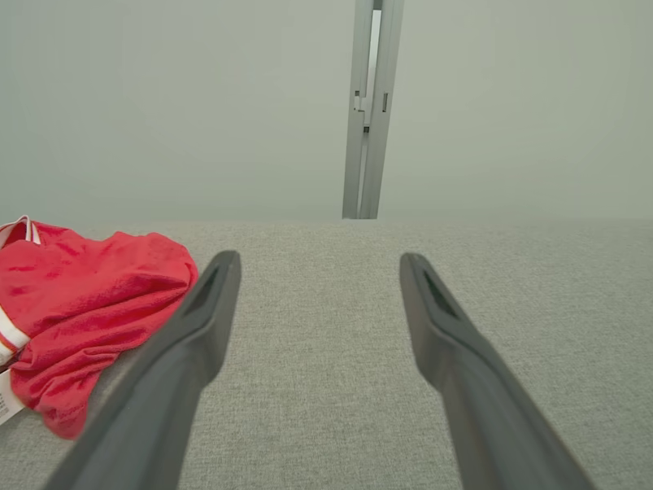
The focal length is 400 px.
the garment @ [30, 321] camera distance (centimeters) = 24.9
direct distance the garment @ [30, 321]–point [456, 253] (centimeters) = 39.3
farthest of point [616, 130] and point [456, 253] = point [616, 130]
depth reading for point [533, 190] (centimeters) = 89.0
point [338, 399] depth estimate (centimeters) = 26.1
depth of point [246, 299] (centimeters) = 34.6
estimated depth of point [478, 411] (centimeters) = 6.6
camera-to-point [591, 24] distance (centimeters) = 74.6
